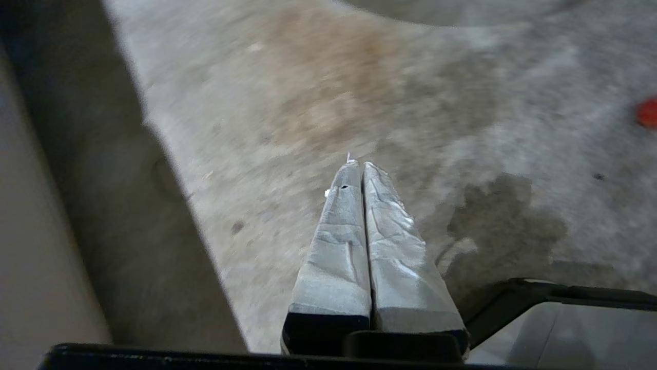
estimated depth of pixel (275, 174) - 62.5 centimetres
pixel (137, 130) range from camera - 63.4 centimetres
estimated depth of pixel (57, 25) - 64.2 centimetres
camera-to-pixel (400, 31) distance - 62.2 centimetres
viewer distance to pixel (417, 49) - 62.1 centimetres
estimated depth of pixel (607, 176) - 60.8 centimetres
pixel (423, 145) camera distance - 61.8 centimetres
